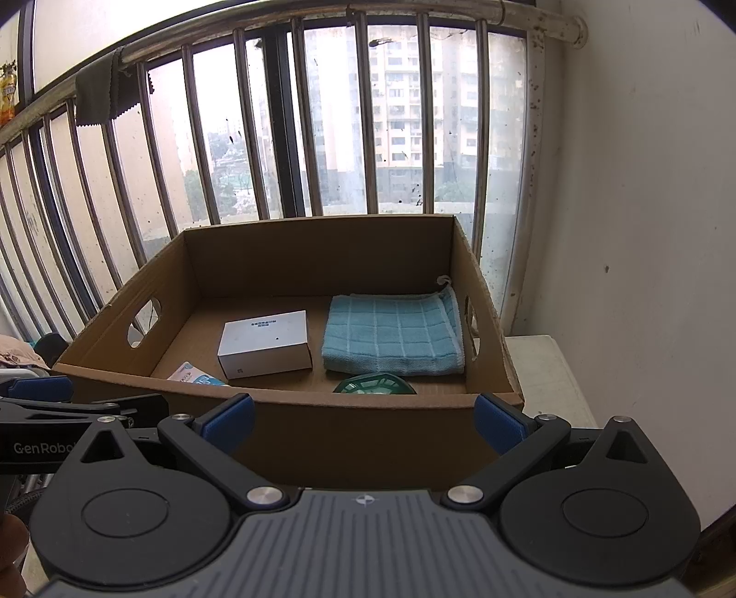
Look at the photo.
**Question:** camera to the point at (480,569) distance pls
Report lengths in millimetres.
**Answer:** Roughly 36 millimetres.

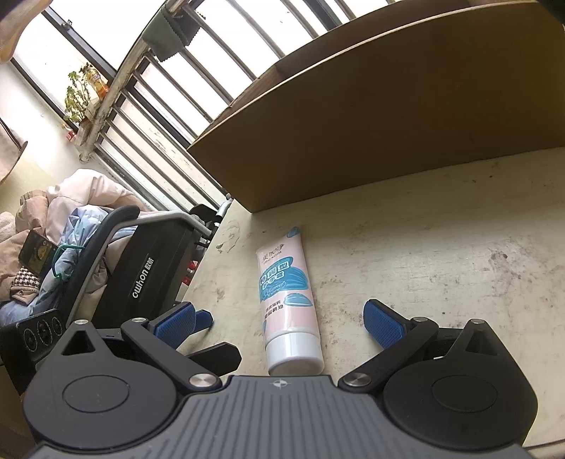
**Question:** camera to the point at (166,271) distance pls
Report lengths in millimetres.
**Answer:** Roughly 495 millimetres.

